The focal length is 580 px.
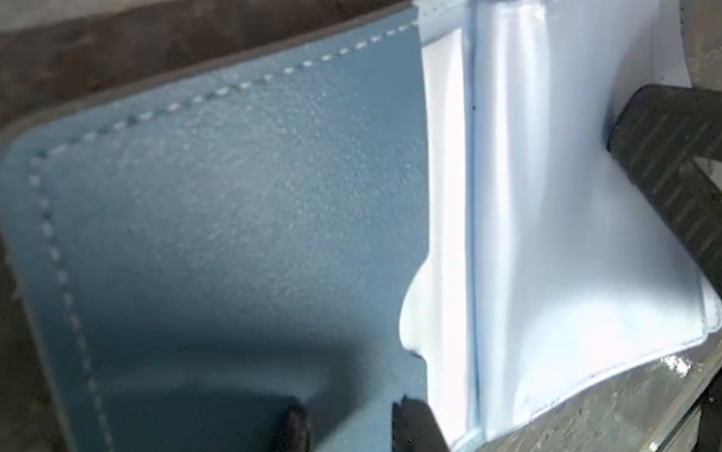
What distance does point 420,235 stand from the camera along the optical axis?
105mm

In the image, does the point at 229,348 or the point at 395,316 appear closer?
the point at 229,348

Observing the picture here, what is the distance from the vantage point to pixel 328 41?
80 mm

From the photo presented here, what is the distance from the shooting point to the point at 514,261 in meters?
0.123

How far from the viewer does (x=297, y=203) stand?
0.085 meters

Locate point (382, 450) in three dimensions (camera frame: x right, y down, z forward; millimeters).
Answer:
(4, 38, 119)

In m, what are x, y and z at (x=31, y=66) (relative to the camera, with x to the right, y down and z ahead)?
(-0.037, -0.017, 0.062)

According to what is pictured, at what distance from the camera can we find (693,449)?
292 mm

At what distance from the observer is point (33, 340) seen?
7.0cm

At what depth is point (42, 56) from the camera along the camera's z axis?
62 millimetres

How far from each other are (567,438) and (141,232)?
6.27 inches

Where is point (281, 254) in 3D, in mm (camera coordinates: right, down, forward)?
(-12, 3, 86)

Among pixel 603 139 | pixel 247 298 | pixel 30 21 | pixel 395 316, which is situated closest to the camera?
pixel 30 21

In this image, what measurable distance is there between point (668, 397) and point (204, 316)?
0.727ft

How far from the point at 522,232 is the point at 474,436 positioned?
47 mm

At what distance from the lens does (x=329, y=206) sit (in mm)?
89

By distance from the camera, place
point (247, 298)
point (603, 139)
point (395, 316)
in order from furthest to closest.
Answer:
point (603, 139) > point (395, 316) > point (247, 298)

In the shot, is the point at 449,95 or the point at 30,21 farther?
the point at 449,95

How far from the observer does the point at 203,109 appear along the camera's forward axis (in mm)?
71

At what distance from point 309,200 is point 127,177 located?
1.05 inches

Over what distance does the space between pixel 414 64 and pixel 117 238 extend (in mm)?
50

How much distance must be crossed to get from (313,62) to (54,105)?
0.033 m

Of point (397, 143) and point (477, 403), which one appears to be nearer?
point (397, 143)
